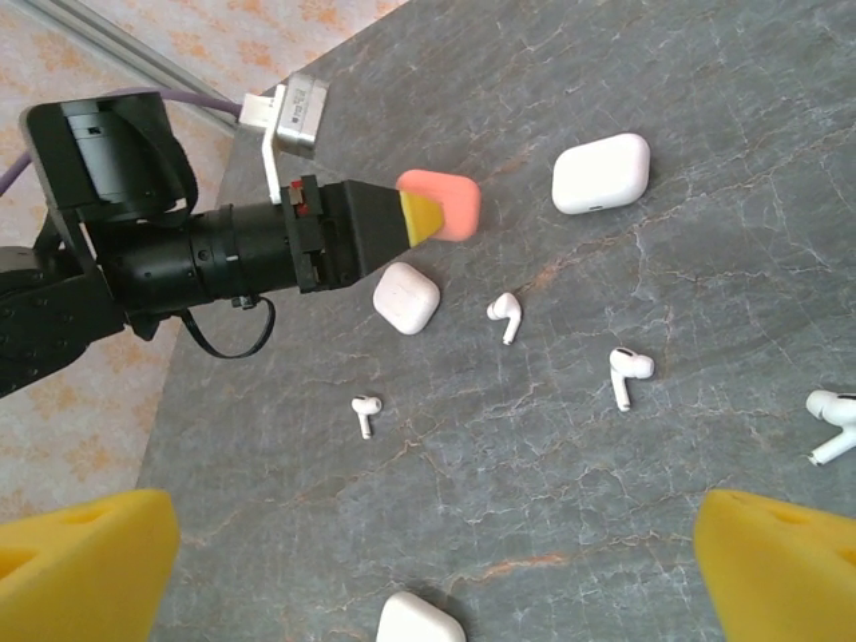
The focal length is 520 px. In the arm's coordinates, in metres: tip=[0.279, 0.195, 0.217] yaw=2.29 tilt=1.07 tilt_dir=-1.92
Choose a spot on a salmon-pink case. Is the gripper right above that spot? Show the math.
Salmon-pink case: pixel (448, 201)
Where the gripper would land: (731, 535)
Gap right in the image ~ -0.117 m
Gap up in the image ~ 0.210 m
Image right, in the arm's axes = (cos(yaw), sin(yaw)) = (cos(2.29), sin(2.29)) = (-0.659, 0.752)
Image up, in the arm's axes = (-sin(yaw), cos(yaw)) = (-0.752, -0.659)
Move = gap right * image right + gap up * image up = -0.117 * (-0.659, 0.752) + 0.210 * (-0.752, -0.659) = (-0.081, -0.226) m
Target = tip + move = (0.279, 0.195) + (-0.081, -0.226) = (0.198, -0.031) m
Distance to move = sqrt((-0.081)**2 + (-0.226)**2) = 0.240 m
Lined up (within 0.02 m)? 0.240 >= 0.02, so no
